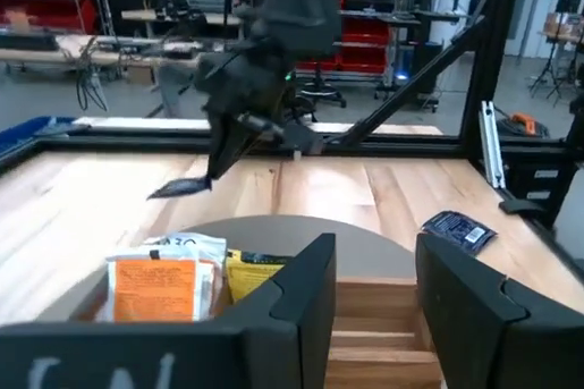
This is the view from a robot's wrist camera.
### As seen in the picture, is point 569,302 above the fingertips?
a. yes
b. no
b

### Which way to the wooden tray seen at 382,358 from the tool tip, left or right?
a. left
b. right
b

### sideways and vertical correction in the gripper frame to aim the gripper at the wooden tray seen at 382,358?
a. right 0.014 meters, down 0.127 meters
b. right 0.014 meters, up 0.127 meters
a

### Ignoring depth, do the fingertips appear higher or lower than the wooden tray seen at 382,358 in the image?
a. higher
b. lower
a

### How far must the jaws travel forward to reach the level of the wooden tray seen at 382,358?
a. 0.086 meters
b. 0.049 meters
a

